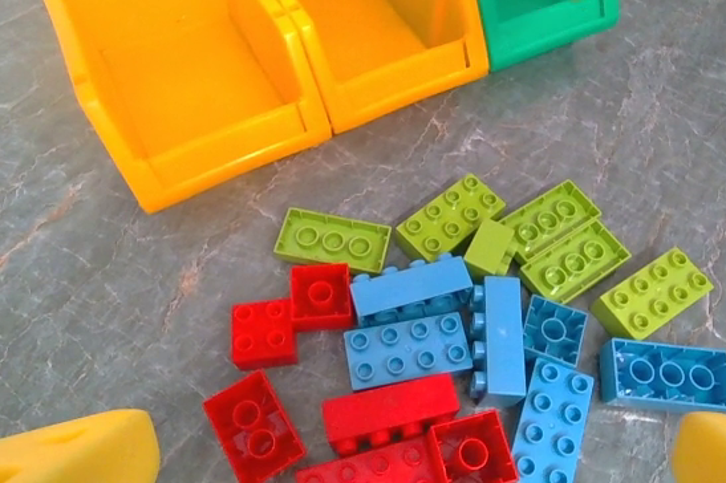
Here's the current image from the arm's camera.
Input: Picture this frame reflected across its vertical center line. On which side of the blue brick seen at (645, 374), left or right, does the small red lego seen at (321, 295) land?
Output: Right.
Input: Suppose the photo is turned upside down. Does the blue brick seen at (645, 374) end up nearer the top than the small red lego seen at (321, 295)?
Output: Yes.
Input: Of the small red lego seen at (321, 295) or the blue brick seen at (645, 374), which one would someone be wrong to call the one on the right in this photo?
Output: The small red lego.
